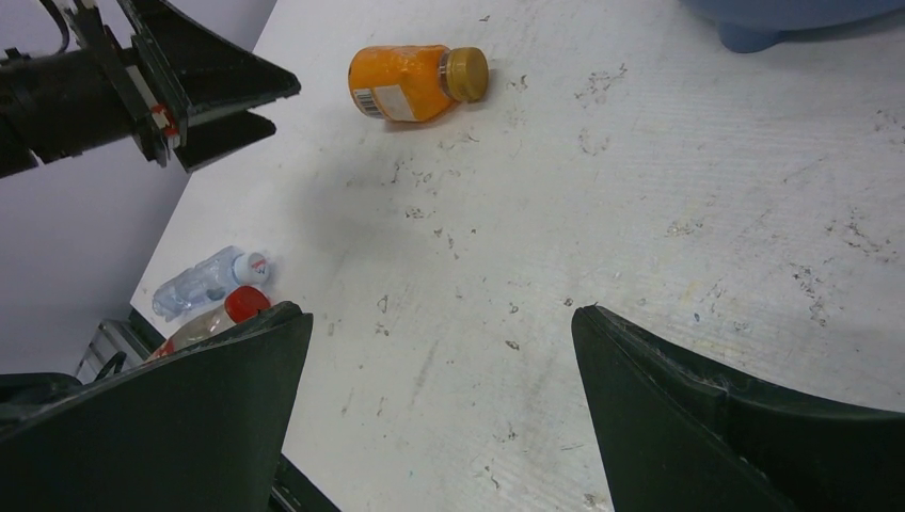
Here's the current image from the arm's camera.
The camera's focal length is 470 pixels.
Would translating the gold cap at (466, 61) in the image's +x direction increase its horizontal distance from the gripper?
Yes
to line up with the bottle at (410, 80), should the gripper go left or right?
Left
